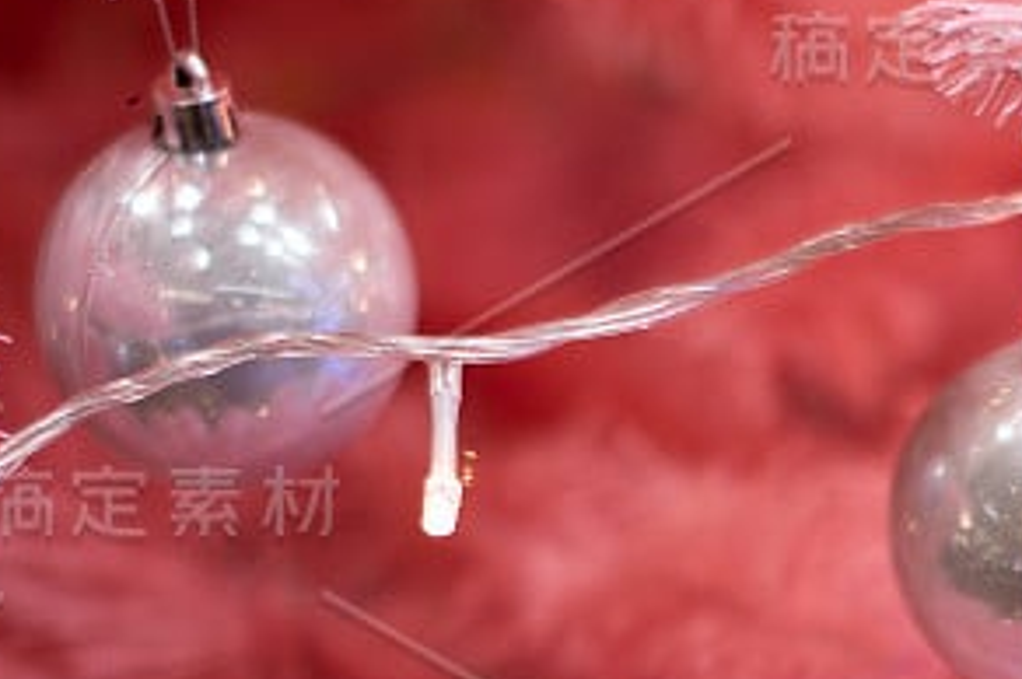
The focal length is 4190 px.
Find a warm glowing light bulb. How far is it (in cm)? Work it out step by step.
Position in the image: (446, 453)
Edges: (442, 537), (446, 358)
Span in pixels = √((446 - 442)² + (537 - 358)²) = 179 px
Physical span ≈ 2.8 cm
Depth = focal length · physical span / span in pixels = 4190 · 2.8 / 179 = 65.5 cm
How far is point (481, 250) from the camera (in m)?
0.793
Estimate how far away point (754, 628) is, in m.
0.775
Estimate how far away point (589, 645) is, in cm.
78.3
